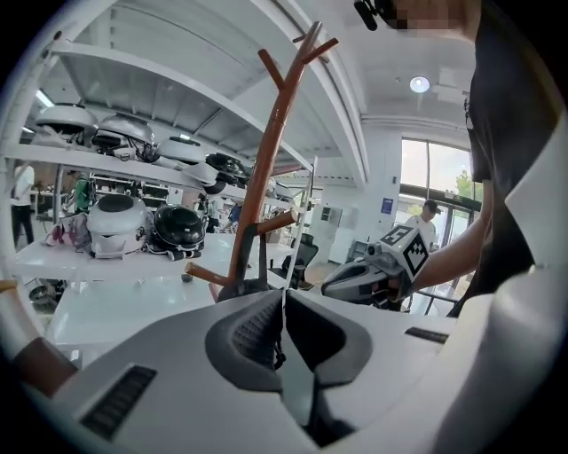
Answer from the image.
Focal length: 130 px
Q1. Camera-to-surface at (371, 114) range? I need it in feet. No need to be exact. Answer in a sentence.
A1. The distance between the lens and the surface at (371, 114) is 12 feet.

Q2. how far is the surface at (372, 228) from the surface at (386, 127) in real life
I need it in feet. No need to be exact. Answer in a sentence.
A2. Going straight from the surface at (386, 127) to the surface at (372, 228) covers 13 feet.

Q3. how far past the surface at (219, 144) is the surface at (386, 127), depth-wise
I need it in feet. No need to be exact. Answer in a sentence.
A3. From the camera, the surface at (386, 127) is more distant than the surface at (219, 144) by 8 feet.

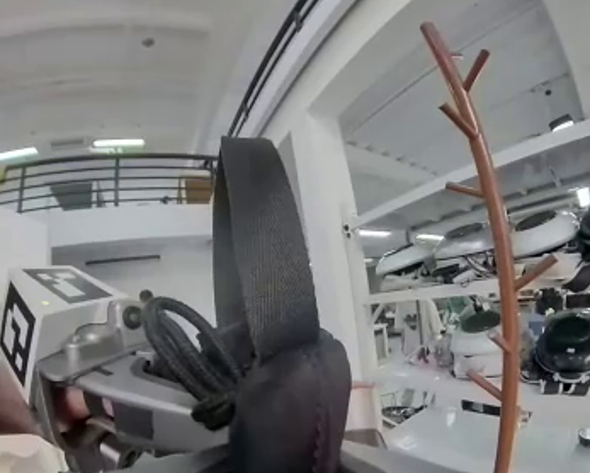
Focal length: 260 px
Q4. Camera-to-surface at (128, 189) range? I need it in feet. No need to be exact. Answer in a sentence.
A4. The distance between the lens and the surface at (128, 189) is 14 feet.

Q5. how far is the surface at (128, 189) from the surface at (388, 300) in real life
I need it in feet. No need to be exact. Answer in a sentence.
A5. Going straight from the surface at (388, 300) to the surface at (128, 189) covers 16 feet.

